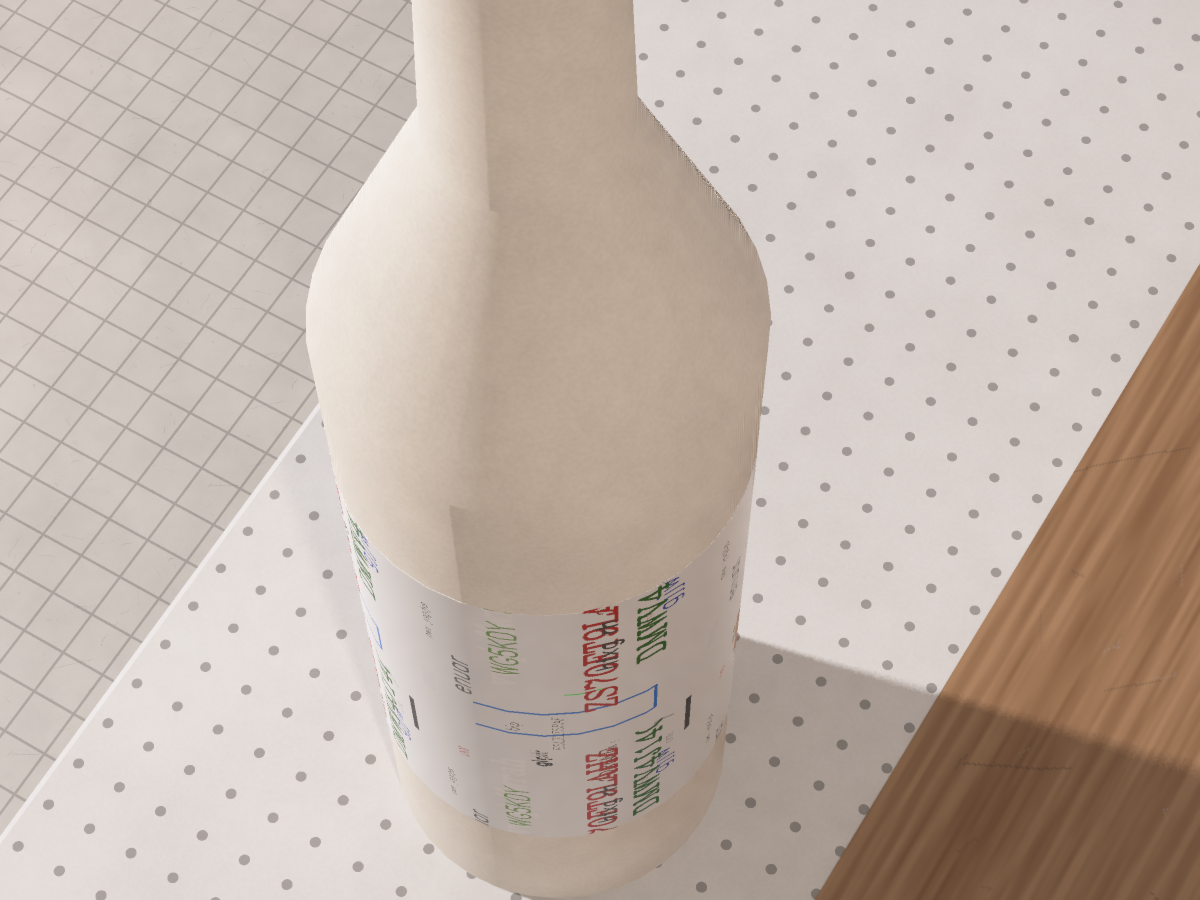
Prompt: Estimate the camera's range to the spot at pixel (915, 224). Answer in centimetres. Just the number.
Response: 62.4

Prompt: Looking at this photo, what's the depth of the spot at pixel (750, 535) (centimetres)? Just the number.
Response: 58.1

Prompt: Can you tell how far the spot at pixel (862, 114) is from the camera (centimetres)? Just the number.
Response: 64.1

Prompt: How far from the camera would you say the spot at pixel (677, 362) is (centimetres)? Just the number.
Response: 36.6

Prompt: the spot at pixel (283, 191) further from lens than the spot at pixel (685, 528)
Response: yes

